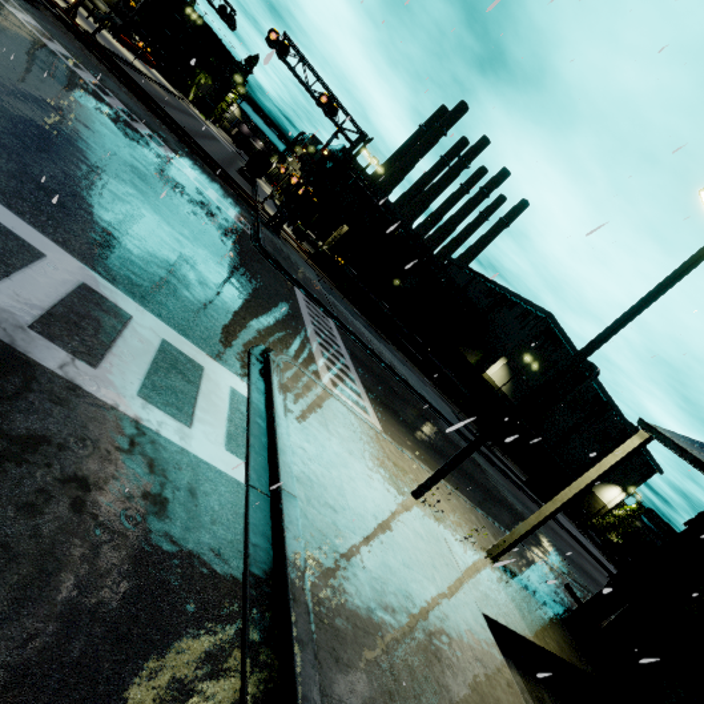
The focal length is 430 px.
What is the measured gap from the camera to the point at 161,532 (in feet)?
13.8

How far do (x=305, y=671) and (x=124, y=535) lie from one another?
2102 millimetres

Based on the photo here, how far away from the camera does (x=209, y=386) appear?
7168 millimetres

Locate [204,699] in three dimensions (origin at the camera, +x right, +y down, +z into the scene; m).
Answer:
(-1.18, 2.77, 3.35)

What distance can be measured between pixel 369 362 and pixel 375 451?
11521mm

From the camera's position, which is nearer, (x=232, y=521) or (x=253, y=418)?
(x=232, y=521)

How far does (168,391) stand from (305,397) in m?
3.89

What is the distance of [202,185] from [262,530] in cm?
2137

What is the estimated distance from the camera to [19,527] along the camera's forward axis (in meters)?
3.24

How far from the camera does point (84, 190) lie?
9.28 m

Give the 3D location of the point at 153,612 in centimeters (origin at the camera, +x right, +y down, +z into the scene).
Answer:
(-167, 220, 355)

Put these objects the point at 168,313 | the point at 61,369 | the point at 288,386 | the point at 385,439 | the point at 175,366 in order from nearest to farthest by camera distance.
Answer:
the point at 61,369, the point at 175,366, the point at 168,313, the point at 288,386, the point at 385,439

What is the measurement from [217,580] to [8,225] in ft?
18.8

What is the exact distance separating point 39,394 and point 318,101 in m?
27.5

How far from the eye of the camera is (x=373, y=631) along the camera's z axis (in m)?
5.21

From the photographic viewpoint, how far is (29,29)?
17.4m

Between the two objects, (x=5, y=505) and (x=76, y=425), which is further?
(x=76, y=425)

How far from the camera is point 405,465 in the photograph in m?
11.9

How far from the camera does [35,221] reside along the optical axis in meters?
6.76

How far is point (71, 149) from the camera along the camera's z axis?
1057 cm

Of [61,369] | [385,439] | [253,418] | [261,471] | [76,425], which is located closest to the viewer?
[76,425]

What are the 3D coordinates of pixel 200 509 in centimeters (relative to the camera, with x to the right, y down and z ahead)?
(-175, 181, 487)

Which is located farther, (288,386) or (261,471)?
(288,386)
